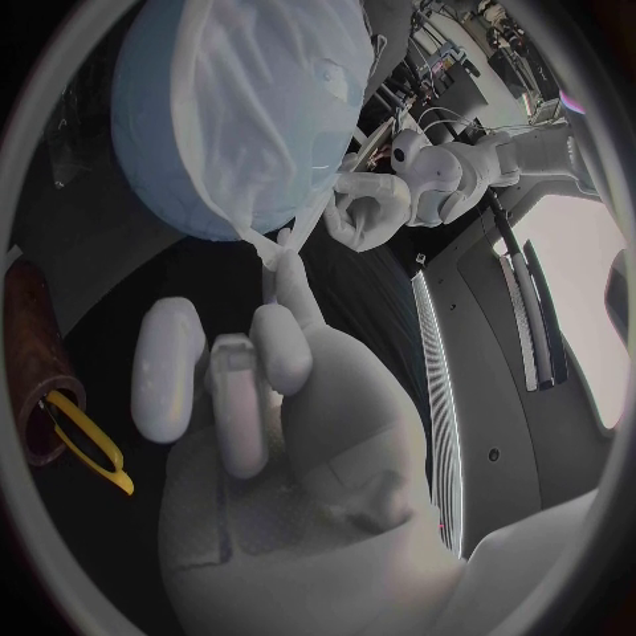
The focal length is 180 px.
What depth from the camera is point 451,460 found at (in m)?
0.806

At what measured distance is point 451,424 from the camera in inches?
37.97
